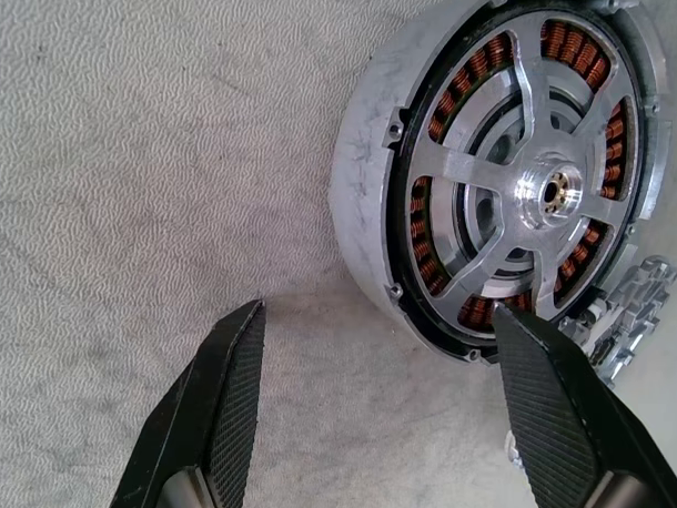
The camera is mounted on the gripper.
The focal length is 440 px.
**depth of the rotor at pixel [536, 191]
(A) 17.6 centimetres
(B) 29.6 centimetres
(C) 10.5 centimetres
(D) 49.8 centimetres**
(C) 10.5 centimetres

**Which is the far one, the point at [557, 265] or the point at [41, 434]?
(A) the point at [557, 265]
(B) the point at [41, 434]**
(A) the point at [557, 265]

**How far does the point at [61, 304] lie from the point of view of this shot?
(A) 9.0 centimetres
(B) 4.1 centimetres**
(A) 9.0 centimetres

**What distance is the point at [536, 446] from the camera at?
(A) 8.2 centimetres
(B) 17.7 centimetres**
(A) 8.2 centimetres

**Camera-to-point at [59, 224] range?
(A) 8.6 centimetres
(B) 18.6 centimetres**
(A) 8.6 centimetres

